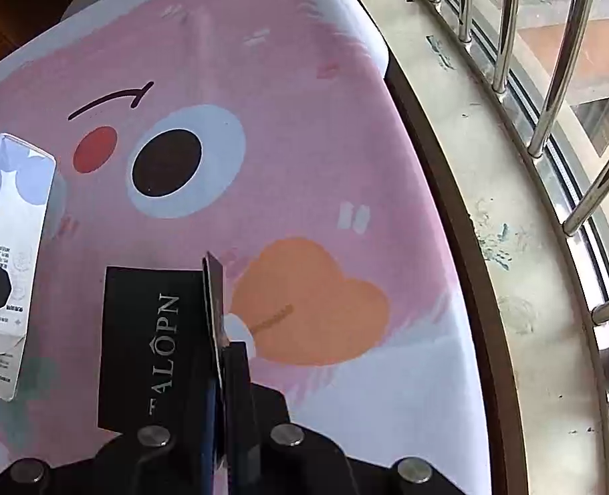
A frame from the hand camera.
Looking at this photo, what's the depth of point (240, 283)? Tell me briefly.
Answer:
Around 18.2 centimeters.
Locate the black box and estimate the distance from the camera (cm). Not visible? Then just say skip.
Answer:
(152, 351), 12.9 centimeters
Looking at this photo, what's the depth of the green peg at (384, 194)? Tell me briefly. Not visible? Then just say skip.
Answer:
skip
